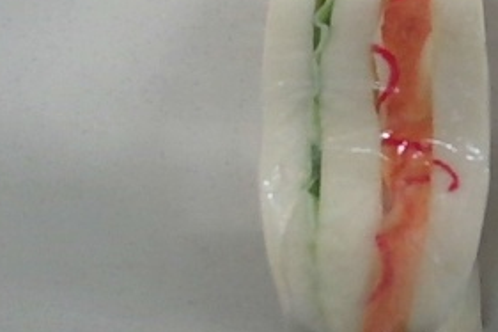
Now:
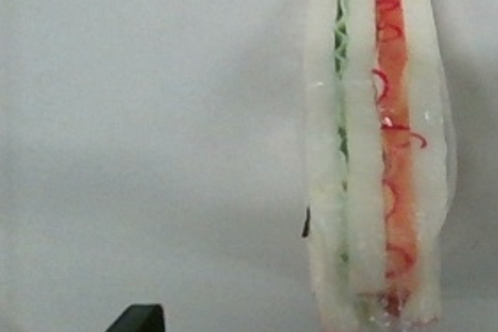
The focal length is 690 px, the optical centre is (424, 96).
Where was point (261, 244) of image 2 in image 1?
[236, 289]
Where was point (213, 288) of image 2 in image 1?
out of view
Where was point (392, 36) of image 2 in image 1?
out of view
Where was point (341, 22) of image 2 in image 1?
out of view
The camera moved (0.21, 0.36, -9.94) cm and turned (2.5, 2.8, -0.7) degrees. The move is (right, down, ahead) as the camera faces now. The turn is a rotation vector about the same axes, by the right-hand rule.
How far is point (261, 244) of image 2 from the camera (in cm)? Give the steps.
Same point in image 1: (236, 289)
Lens distortion: small
With the camera's turn undone = (236, 289) rotated by (-2.5, -2.8, 0.7) degrees = (194, 322)
Shift in y = 322 - 244 = 78 px
Pixels from centre = 322 - 96 = 226 px
Depth = (focal length · move down - pixels from centre · move ahead) / shift = (690 · 0.36 - 226 · (-9.94)) / 78 = (248.4 - (-2246.44)) / 78 = 2494.84 / 78 = 32.0 cm
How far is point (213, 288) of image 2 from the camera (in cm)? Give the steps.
Same point in image 1: out of view, so can't triangulate
Estimated depth ≈ 32.2 cm
